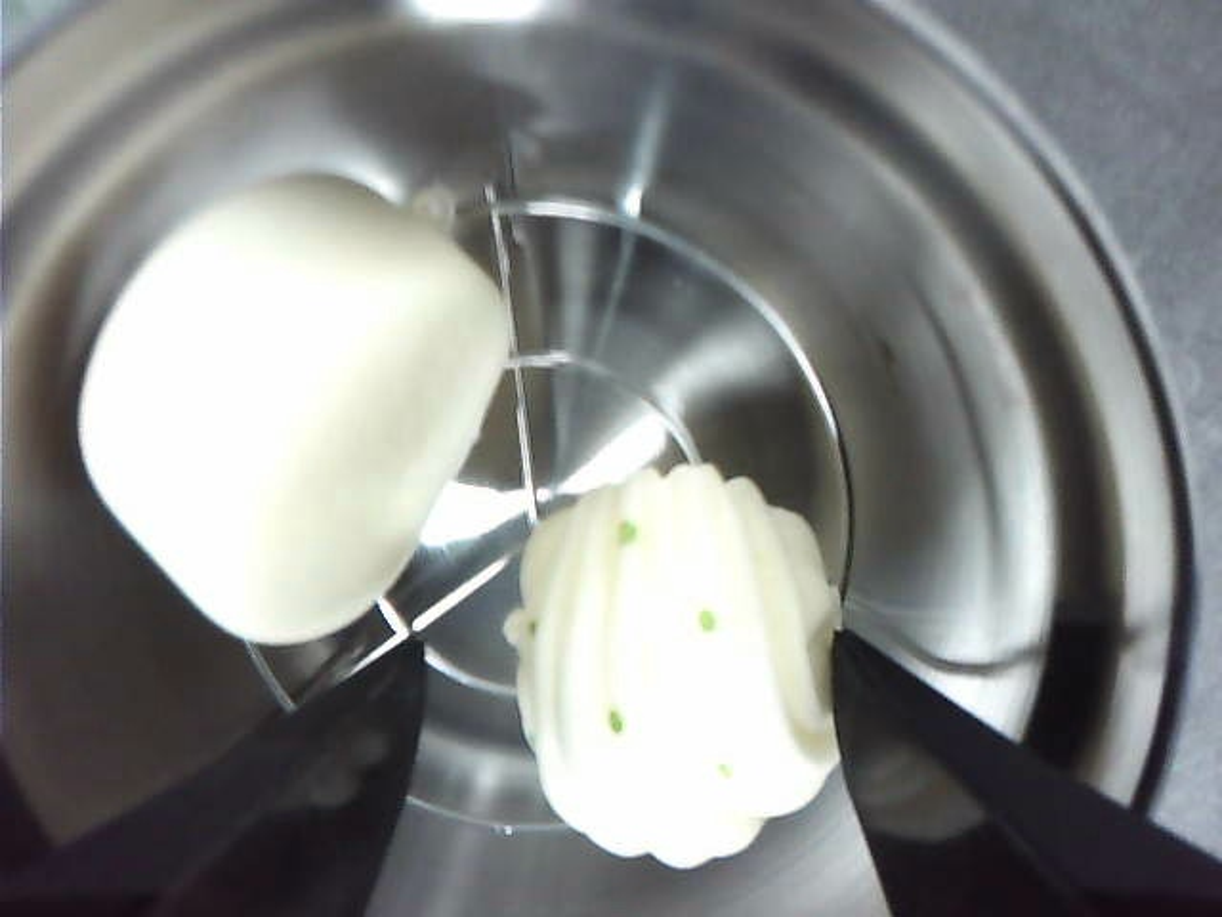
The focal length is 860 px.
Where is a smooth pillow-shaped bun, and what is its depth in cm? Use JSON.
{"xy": [287, 402], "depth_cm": 10.5}
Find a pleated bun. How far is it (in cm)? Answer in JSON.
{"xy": [680, 669], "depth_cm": 11.9}
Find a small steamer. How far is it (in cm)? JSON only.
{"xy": [993, 383], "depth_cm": 16.7}
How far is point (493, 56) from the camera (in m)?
0.137
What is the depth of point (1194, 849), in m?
0.072
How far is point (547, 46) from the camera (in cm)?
13.9
